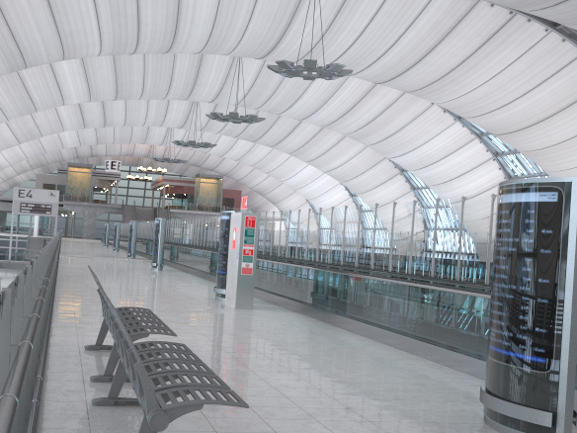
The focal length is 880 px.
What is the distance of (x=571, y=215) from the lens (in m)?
6.08

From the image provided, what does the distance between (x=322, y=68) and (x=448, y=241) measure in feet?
89.1

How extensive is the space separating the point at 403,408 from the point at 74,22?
39.2m

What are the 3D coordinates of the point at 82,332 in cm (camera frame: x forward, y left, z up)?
(1086, 258, -145)

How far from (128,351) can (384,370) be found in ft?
16.7

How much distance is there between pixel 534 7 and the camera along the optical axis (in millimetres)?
35810

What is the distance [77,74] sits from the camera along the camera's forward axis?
60.2 m

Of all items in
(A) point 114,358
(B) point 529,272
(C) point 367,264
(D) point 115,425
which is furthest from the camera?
(C) point 367,264

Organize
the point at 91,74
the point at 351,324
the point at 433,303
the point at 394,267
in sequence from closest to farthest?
the point at 433,303 → the point at 351,324 → the point at 394,267 → the point at 91,74

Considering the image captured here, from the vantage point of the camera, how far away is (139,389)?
15.5 feet

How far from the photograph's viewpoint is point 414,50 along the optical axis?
4739cm

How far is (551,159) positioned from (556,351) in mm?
49826

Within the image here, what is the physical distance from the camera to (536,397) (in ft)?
20.3

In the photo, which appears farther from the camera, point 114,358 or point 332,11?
point 332,11

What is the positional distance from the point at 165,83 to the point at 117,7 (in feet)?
68.4

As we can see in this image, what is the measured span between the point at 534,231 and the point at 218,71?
2256 inches

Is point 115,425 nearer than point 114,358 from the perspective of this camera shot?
Yes

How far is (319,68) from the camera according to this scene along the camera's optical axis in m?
40.1

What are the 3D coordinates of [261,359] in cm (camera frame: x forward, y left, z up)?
(960, 30, -157)

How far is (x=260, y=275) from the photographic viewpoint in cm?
2027

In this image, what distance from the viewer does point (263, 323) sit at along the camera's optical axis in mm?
13782

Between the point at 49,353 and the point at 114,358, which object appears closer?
the point at 114,358

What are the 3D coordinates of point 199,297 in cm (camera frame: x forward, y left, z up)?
(1888, 194, -174)
